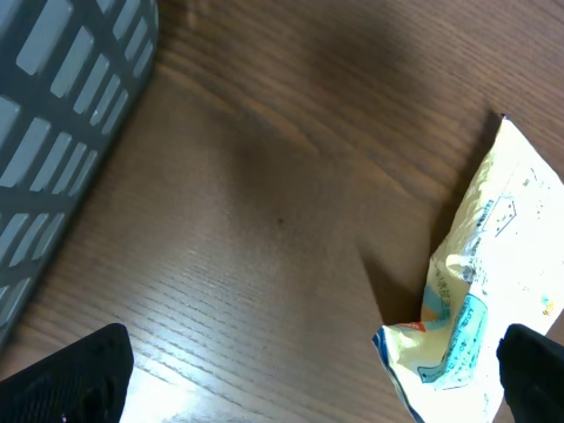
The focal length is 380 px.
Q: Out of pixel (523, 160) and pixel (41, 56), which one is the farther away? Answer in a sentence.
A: In terms of distance to the camera, between pixel (523, 160) and pixel (41, 56) the larger belongs to pixel (523, 160).
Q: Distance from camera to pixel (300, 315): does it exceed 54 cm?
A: No
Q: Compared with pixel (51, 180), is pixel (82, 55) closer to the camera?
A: Yes
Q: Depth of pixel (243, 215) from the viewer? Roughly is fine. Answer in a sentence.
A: The range from the camera to pixel (243, 215) is 26 cm.
